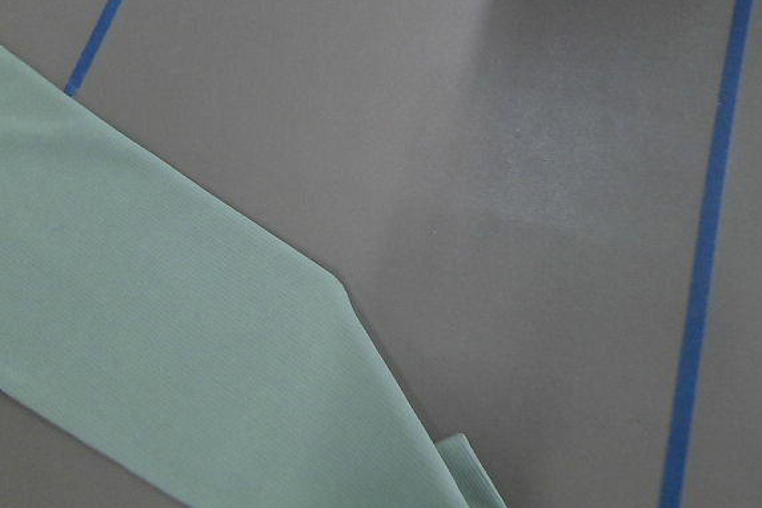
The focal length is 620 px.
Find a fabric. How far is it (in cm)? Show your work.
Pixel: (169, 334)
Endpoints: (134, 471), (288, 247)
Span in pixels = √((288 - 134)² + (471 - 247)²) = 272 px
Actual span ≈ 14.2 cm
Distance = focal length × actual span / span in pixels = 620 × 14.2 / 272 = 32.4 cm
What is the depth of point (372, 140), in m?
0.372
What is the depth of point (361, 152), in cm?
37.1
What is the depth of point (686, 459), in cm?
30.6
